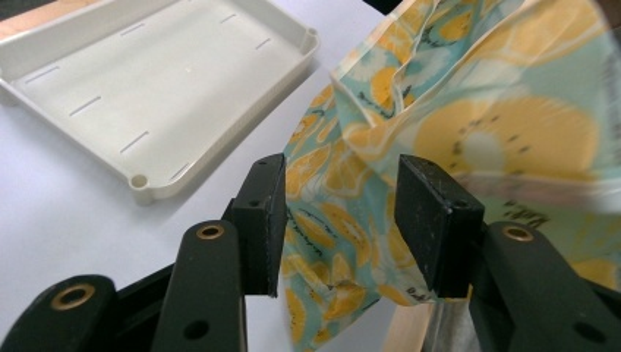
In this image, the depth of the spot at pixel 476,242 is roughly 3.1 in.
Out of the spot at pixel 30,110 and the spot at pixel 252,172, closest to the camera is the spot at pixel 252,172.
The distance from the spot at pixel 175,244 to the spot at pixel 476,242 is 10.9 in.
As the crow flies, the spot at pixel 504,253 to the spot at pixel 41,156 is 14.5 in.
